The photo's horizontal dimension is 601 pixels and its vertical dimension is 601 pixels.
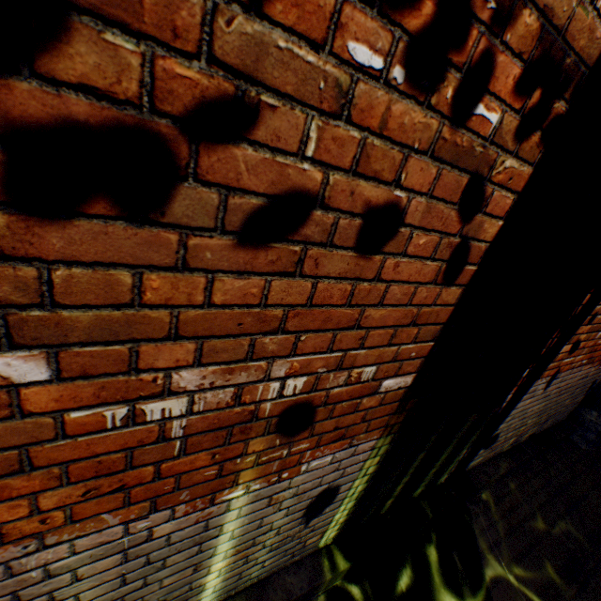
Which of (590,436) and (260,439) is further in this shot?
(590,436)

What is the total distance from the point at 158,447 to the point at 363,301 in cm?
82

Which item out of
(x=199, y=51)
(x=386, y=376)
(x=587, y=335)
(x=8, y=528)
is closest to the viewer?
(x=199, y=51)

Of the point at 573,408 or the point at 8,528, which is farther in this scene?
the point at 573,408

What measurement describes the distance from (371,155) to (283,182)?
0.25 m

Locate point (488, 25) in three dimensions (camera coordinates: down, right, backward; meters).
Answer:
(-0.67, 0.46, -0.73)

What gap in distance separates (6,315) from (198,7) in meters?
0.65

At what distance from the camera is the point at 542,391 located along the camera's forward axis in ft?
10.1

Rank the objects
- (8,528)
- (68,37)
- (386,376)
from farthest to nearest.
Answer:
(386,376) → (8,528) → (68,37)

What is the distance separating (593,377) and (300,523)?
468cm

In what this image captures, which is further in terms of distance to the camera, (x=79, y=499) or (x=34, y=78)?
(x=79, y=499)

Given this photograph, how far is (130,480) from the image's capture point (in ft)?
3.17

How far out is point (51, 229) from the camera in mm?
543

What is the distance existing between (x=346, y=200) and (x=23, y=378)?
861 millimetres

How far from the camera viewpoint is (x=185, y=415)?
0.93m

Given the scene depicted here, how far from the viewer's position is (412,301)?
1.19 m

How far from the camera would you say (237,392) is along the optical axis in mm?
989

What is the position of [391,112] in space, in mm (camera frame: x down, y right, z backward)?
(-459, 221, -732)

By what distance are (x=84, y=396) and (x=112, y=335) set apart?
0.19 metres

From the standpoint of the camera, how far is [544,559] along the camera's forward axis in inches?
125

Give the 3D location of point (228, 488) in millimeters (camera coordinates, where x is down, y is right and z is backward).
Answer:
(794, -303, -1267)

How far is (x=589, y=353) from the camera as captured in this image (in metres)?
3.20

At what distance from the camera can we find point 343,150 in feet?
2.38
